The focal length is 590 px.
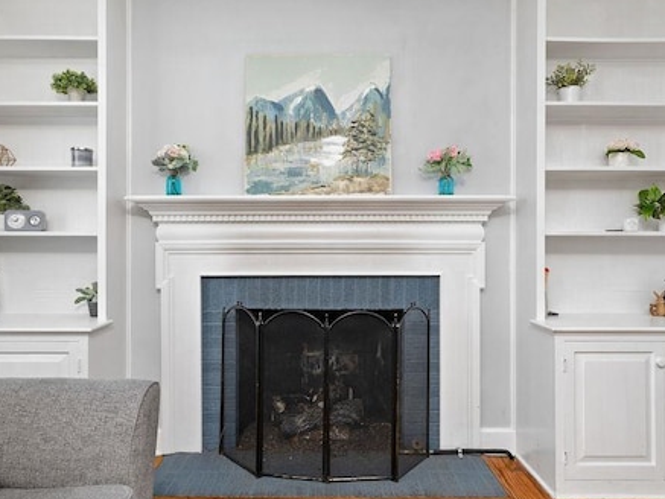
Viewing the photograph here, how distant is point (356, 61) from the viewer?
10.5 ft

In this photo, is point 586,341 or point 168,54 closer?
point 586,341

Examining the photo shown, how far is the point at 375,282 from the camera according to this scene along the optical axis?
10.5 feet

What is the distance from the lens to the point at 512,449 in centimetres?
318

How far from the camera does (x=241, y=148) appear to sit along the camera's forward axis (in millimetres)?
3252

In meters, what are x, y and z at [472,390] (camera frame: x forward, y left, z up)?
(3.18, -0.76, -0.77)

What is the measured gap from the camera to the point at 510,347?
10.5 ft

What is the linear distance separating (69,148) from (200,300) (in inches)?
43.2

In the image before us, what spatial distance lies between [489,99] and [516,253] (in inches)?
33.8

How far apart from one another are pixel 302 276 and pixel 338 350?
0.49 meters

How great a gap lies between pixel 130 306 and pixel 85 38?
4.55 ft

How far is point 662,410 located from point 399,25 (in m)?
2.34

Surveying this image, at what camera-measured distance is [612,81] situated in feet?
10.4

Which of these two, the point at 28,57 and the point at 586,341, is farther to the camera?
the point at 28,57

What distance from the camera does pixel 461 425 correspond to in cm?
318

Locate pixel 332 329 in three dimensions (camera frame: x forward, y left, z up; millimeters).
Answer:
(2868, -3, -388)

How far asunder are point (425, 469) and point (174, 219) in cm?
183

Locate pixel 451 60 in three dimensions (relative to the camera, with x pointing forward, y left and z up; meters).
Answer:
(3.22, -0.66, 1.04)

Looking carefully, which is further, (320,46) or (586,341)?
(320,46)

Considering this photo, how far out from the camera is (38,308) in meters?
3.25

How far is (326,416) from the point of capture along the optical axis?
2.78 metres
